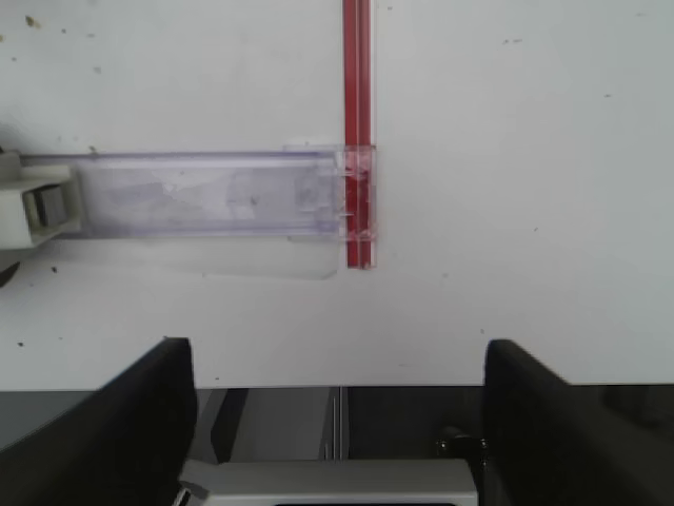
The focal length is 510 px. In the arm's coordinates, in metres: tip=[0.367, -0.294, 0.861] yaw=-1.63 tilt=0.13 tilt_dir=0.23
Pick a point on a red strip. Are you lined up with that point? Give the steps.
Red strip: pixel (356, 221)
Spot straight below the gripper: (346, 255)
Gap right in the picture ≈ 0.004 m
Gap up in the picture ≈ 0.015 m
Picture right, in the arm's axes = (cos(yaw), sin(yaw)) = (cos(-1.63), sin(-1.63)) = (-0.059, -0.998)
Picture up, in the arm's axes = (-sin(yaw), cos(yaw)) = (0.998, -0.059)
Move = gap right × picture right + gap up × picture up = 0.004 × (-0.059, -0.998) + 0.015 × (0.998, -0.059) = (0.015, -0.005) m
Goal = tip + move = (0.367, -0.294) + (0.015, -0.005) = (0.382, -0.299) m
Distance to move = √(0.015² + (-0.005)²) = 0.016 m
Lined up (within 0.02 m)? 0.016 < 0.02, so yes
